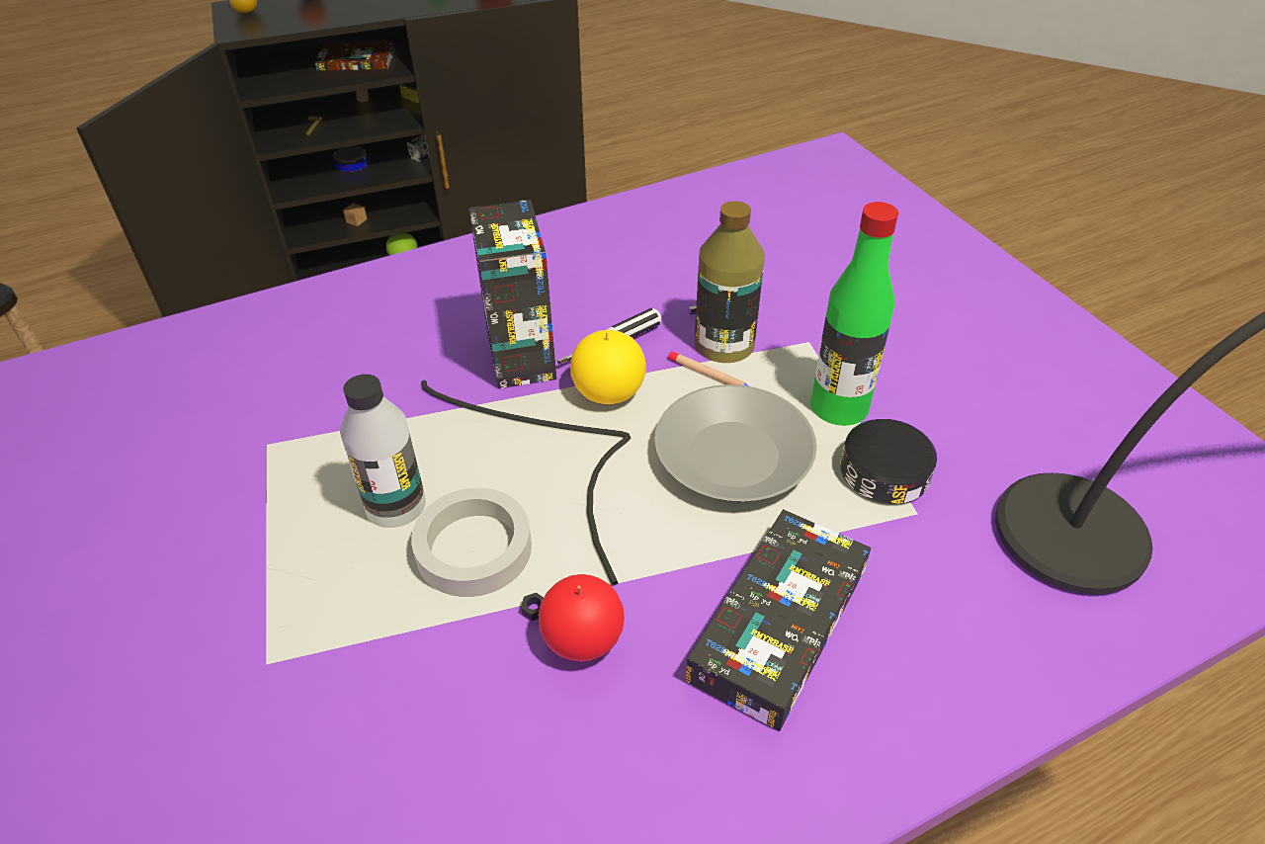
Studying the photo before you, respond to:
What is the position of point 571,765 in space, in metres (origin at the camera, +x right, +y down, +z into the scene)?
(-0.045, 0.255, 0.695)

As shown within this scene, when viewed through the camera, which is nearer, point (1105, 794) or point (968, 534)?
point (968, 534)

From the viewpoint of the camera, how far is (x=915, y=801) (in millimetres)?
674

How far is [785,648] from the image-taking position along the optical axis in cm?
72.3

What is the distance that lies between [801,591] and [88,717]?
56.7cm

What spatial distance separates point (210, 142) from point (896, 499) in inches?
73.58

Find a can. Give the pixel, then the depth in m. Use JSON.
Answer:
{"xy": [887, 461], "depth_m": 0.861}

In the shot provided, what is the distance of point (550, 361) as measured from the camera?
3.195 ft

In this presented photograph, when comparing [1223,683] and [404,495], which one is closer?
[404,495]

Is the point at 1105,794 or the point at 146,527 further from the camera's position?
the point at 1105,794

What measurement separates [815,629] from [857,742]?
0.290ft

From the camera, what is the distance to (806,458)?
2.901 ft

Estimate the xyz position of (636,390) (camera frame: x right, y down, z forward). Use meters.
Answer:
(0.005, -0.032, 0.948)

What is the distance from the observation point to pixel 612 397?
933 millimetres

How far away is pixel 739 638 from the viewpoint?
28.71 inches

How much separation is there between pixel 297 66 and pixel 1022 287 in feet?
6.180

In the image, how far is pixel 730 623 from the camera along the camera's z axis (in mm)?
739

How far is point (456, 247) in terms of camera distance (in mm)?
1168
